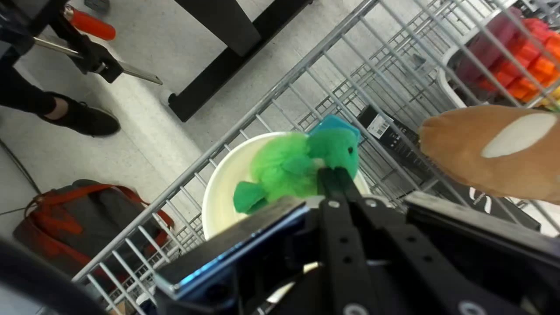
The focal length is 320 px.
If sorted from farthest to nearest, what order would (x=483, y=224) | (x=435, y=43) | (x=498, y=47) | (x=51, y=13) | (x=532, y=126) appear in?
1. (x=435, y=43)
2. (x=498, y=47)
3. (x=51, y=13)
4. (x=532, y=126)
5. (x=483, y=224)

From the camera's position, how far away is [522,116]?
21.1 centimetres

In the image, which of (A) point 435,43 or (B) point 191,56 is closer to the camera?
(A) point 435,43

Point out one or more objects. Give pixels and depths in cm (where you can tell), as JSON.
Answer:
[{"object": "wire shelf", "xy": [188, 175]}, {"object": "brown loaf", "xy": [490, 150], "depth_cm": 20.9}, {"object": "bag", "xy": [92, 229], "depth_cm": 92.4}]

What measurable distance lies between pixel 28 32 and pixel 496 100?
2.389ft

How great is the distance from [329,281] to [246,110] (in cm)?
93.4

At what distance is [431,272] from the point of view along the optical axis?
0.263 ft

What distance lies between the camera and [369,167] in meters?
0.881

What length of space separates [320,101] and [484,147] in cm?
76.2

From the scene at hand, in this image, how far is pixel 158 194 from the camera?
1.048 meters

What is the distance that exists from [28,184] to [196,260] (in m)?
1.306

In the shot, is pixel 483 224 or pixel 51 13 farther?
pixel 51 13

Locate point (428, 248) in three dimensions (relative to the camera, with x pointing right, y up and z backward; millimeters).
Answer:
(42, -26, -92)

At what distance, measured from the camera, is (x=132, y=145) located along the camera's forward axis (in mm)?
1041

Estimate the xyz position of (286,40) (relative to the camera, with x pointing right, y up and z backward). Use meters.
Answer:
(0.016, 0.353, -0.953)

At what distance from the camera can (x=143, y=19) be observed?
1.012 metres

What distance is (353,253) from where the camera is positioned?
0.090 meters

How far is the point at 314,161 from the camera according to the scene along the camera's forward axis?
17.2 cm
